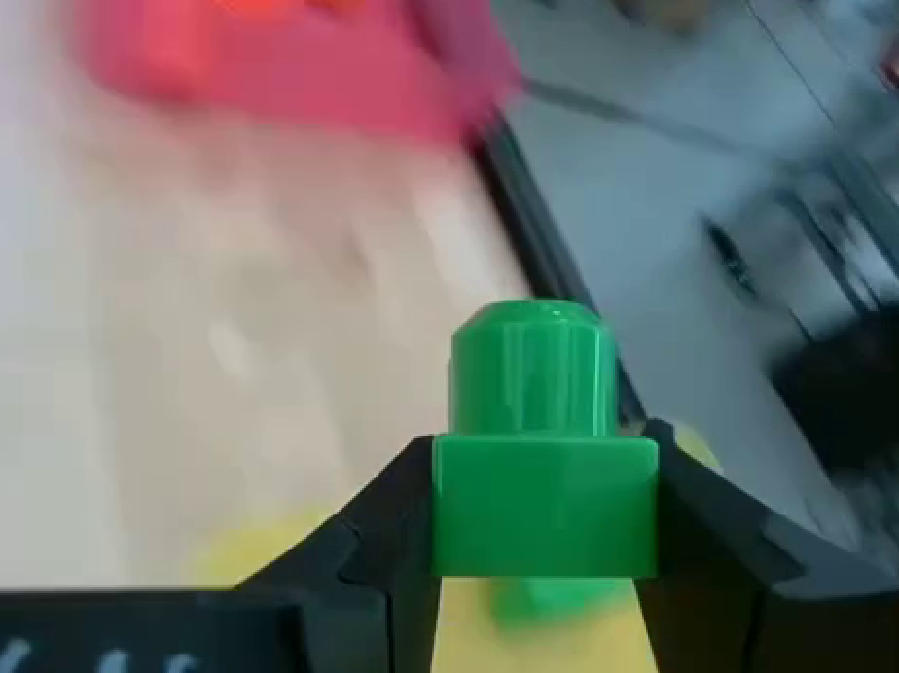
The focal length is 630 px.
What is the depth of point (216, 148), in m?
0.32
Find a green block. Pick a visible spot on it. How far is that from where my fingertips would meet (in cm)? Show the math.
Where the fingertips would meet: pixel (524, 461), depth ≈ 10.9 cm
Green block: pixel (543, 496), depth ≈ 8.7 cm
Forward = object depth − fingertip depth = 8.7 − 10.9 = -2.2 cm
Right of the fingertips ≈ 0.1 cm
Down from the fingertips ≈ 0.1 cm
Distance = √(forward² + right² + down²) = √((-2.2)² + 0.1² + 0.1²) = 2.2 cm
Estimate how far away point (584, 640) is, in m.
0.29
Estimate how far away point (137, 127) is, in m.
0.30
